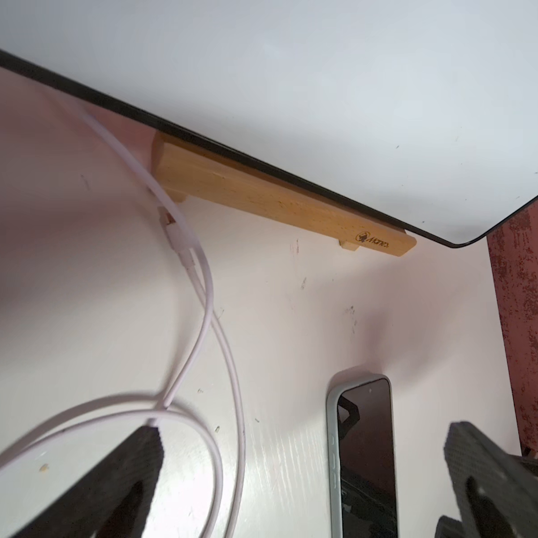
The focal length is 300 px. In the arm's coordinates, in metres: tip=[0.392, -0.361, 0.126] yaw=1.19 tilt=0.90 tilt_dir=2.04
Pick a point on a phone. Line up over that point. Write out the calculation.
Phone: at (362, 486)
Going straight down, the gripper lands at: (186, 381)
Error right in the picture ≈ 0.147 m
Error up in the picture ≈ -0.094 m
Picture right, in the arm's axes = (cos(yaw), sin(yaw)) = (cos(1.19), sin(1.19)) = (0.372, 0.928)
Picture up, in the arm's axes = (-sin(yaw), cos(yaw)) = (-0.928, 0.372)
Move = error right * picture right + error up * picture up = 0.147 * (0.372, 0.928) + (-0.094) * (-0.928, 0.372) = (0.142, 0.101) m
Goal = tip + move = (0.392, -0.361) + (0.142, 0.101) = (0.534, -0.260) m
Length of the move = sqrt(0.142^2 + 0.101^2) = 0.174 m
Lined up already (within 0.02 m)? 0.174 >= 0.02, so no
